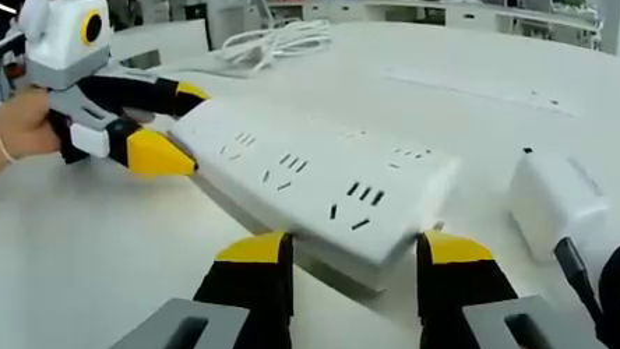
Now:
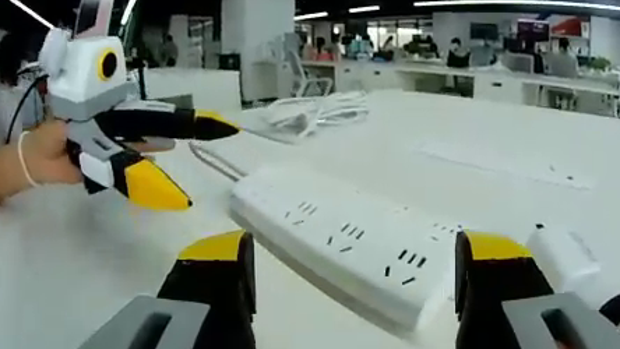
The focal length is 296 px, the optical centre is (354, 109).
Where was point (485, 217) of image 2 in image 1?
[460, 142]
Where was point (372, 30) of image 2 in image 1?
out of view
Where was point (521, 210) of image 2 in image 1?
[504, 133]
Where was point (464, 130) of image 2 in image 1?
[434, 54]
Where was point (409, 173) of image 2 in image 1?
[373, 97]
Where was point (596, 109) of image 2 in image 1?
[574, 42]
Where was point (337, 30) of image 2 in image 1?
out of view
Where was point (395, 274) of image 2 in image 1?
[344, 215]
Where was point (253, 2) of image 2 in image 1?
out of view
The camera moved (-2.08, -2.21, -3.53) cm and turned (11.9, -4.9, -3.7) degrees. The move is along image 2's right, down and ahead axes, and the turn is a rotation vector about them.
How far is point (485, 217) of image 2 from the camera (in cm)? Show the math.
Same point in image 1: (460, 142)
Lens distortion: too large to triangulate
Estimated depth ≈ 23.6 cm
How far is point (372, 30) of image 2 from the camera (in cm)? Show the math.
Same point in image 1: out of view, so can't triangulate
Estimated depth ≈ 510.0 cm
